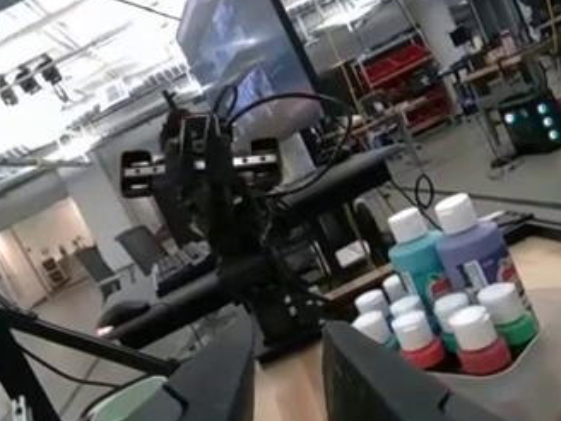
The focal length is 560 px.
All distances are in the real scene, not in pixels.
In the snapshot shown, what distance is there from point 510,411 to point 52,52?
494.7cm

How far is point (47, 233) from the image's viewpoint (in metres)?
4.776

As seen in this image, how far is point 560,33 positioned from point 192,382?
508.3 centimetres

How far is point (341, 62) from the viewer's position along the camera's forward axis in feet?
16.167

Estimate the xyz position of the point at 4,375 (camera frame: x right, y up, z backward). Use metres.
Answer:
(-0.379, -0.226, -0.718)

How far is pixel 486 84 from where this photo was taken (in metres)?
4.965

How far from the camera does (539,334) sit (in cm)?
39.3

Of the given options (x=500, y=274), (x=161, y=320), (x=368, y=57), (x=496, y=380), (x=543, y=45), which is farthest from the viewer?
(x=368, y=57)

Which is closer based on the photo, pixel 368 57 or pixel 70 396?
pixel 70 396

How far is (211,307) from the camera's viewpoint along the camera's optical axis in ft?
3.682

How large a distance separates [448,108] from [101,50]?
3066mm

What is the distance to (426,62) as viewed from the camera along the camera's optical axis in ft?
16.572

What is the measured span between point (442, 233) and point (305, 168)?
39.38 inches

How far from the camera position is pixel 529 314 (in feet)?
1.325

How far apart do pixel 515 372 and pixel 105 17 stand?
193.24 inches

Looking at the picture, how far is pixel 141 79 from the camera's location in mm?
4835

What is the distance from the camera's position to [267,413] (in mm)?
611

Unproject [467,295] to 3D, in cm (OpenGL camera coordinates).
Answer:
(14.4, -6.6, -43.8)

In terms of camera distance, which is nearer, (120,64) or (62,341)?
(62,341)

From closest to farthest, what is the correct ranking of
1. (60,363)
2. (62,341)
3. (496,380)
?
(496,380), (62,341), (60,363)

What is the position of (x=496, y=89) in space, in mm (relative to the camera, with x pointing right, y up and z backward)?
(1820, 1013, -4914)

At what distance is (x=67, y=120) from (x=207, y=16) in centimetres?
384.4

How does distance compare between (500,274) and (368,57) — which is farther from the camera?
(368,57)
